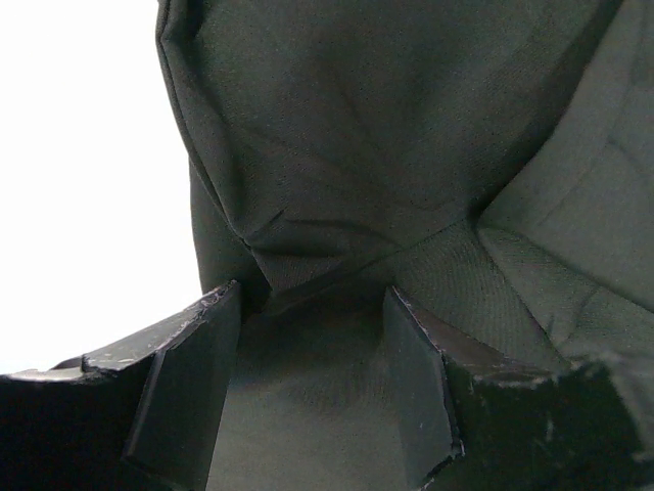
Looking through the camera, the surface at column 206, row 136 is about 12.0 centimetres away.
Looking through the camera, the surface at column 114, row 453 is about 6.6 centimetres away.
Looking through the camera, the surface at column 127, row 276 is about 15.1 centimetres away.
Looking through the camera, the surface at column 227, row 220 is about 12.8 centimetres away.
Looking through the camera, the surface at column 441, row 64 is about 12.3 centimetres away.
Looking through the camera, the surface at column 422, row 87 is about 12.5 centimetres away.
